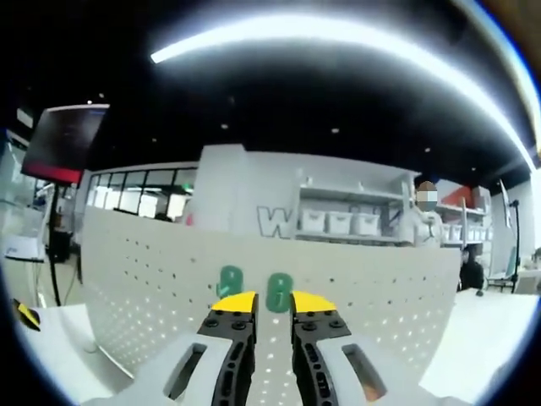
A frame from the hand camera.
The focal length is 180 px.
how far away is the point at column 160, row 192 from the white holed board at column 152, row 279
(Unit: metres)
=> 4.311
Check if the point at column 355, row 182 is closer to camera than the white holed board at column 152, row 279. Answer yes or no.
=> No
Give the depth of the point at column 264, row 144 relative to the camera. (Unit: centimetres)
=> 298.4
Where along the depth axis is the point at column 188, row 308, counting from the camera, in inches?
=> 6.9
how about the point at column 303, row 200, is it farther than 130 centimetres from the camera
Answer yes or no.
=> Yes
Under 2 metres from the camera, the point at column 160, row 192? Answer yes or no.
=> No
